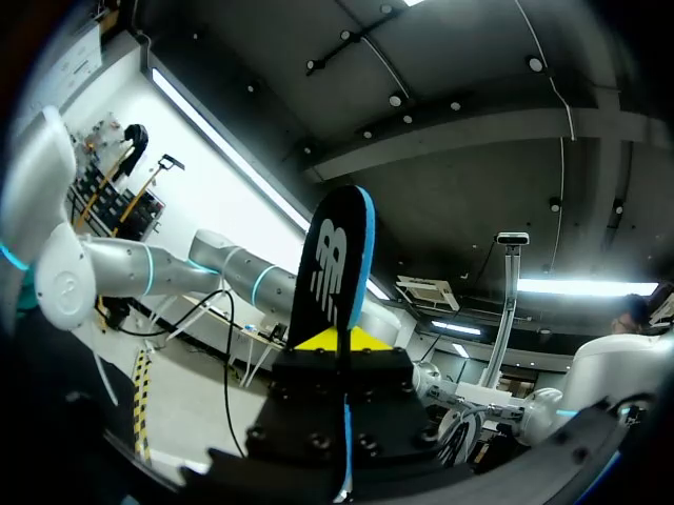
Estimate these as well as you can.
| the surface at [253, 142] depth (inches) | 102 |
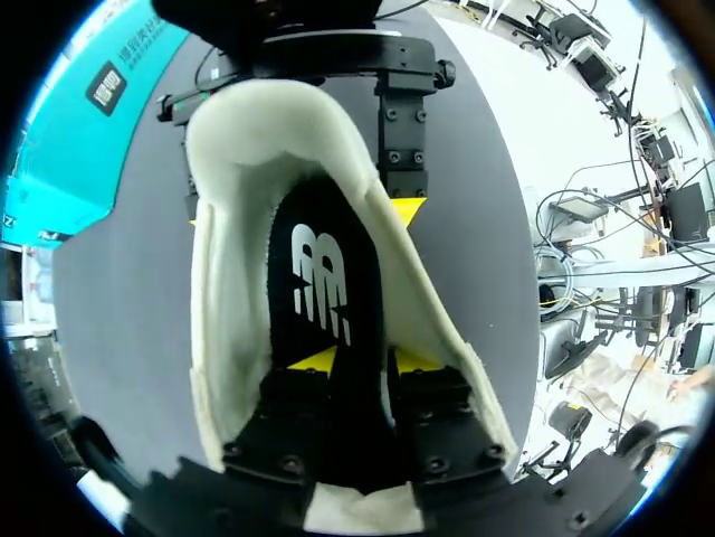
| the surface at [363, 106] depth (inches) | 7 |
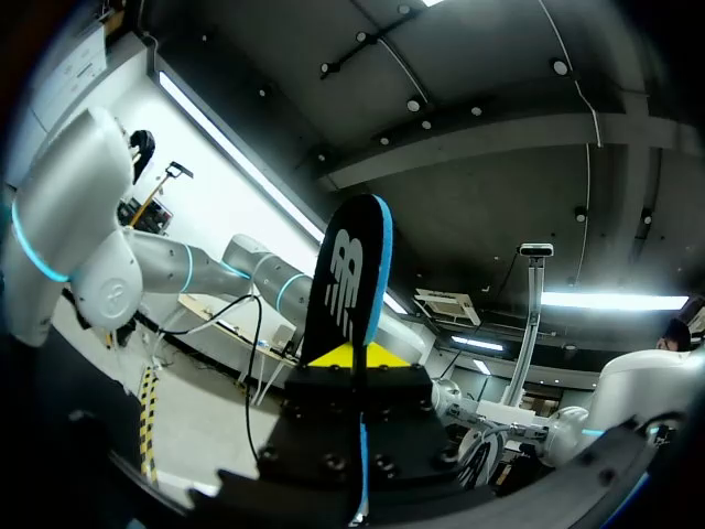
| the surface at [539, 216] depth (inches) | 83 |
